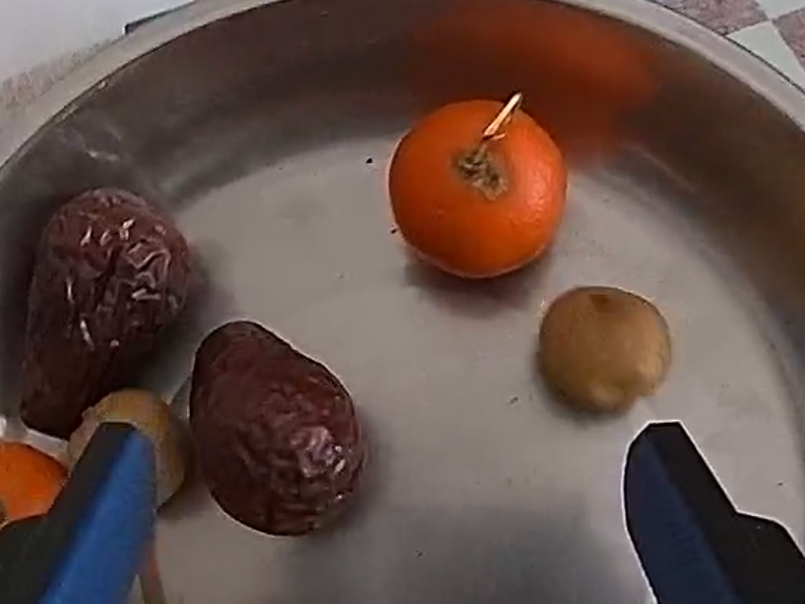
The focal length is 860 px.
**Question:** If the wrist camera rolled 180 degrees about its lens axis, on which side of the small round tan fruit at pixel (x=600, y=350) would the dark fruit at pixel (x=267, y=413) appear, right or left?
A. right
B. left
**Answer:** A

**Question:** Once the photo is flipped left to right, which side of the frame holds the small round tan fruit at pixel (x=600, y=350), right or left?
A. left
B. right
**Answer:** A

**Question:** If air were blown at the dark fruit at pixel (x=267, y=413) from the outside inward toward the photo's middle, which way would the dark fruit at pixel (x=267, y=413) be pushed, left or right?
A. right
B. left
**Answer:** A

